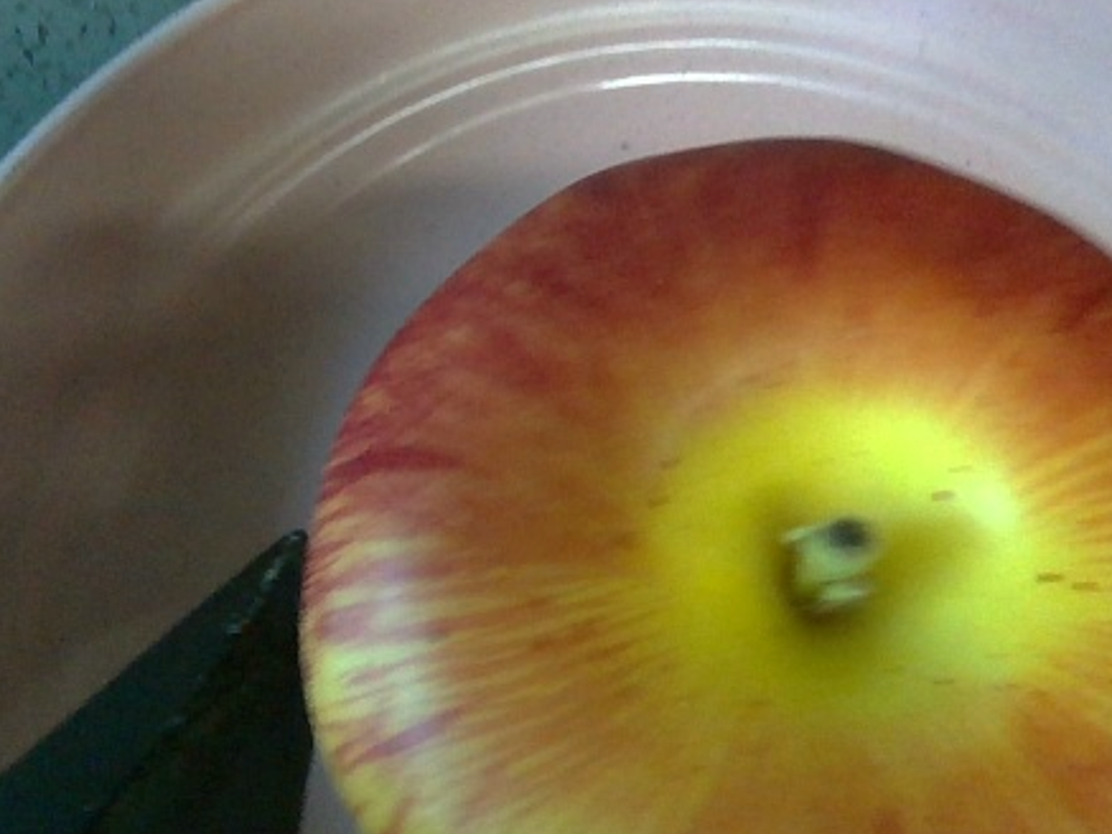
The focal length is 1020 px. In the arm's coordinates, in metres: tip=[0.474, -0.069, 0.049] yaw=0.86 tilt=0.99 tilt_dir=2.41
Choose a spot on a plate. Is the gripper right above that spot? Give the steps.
Plate: pixel (85, 413)
Spot straight below the gripper: (696, 545)
Offset right in the picture: about -0.069 m
Offset up in the picture: about 0.017 m
Picture right, in the arm's axes = (cos(yaw), sin(yaw)) = (cos(0.86), sin(0.86)) = (0.652, 0.758)
Picture up, in the arm's axes = (-sin(yaw), cos(yaw)) = (-0.758, 0.652)
Move = offset right * picture right + offset up * picture up = -0.069 * (0.652, 0.758) + 0.017 * (-0.758, 0.652) = (-0.058, -0.041) m
Target = tip + move = (0.474, -0.069) + (-0.058, -0.041) = (0.416, -0.110) m
Length of the move = sqrt((-0.058)^2 + (-0.041)^2) = 0.071 m
Lined up (within 0.02 m)? 0.071 >= 0.02, so no
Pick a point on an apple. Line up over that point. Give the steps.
Apple: pixel (802, 553)
Spot straight below the gripper: (696, 545)
Offset right in the picture: about 0.001 m
Offset up in the picture: about -0.011 m
Picture right, in the arm's axes = (cos(yaw), sin(yaw)) = (cos(0.86), sin(0.86)) = (0.652, 0.758)
Picture up, in the arm's axes = (-sin(yaw), cos(yaw)) = (-0.758, 0.652)
Move = offset right * picture right + offset up * picture up = 0.001 * (0.652, 0.758) + (-0.011) * (-0.758, 0.652) = (0.009, -0.006) m
Target = tip + move = (0.474, -0.069) + (0.009, -0.006) = (0.483, -0.075) m
Length of the move = sqrt(0.009^2 + (-0.006)^2) = 0.011 m
Lined up before the move (within 0.02 m)? 0.011 < 0.02, so yes
